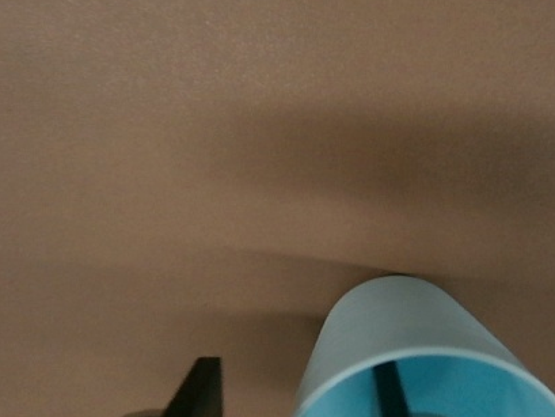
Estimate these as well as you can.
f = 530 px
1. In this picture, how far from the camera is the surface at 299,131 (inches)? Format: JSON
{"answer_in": 7.6}
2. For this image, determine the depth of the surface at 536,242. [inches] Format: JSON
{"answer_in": 7.6}
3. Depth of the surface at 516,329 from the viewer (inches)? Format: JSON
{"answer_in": 7.9}
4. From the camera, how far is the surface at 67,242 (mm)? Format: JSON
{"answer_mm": 212}
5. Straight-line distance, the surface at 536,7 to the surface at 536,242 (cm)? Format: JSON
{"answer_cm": 8.6}
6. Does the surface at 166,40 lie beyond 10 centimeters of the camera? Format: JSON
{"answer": true}
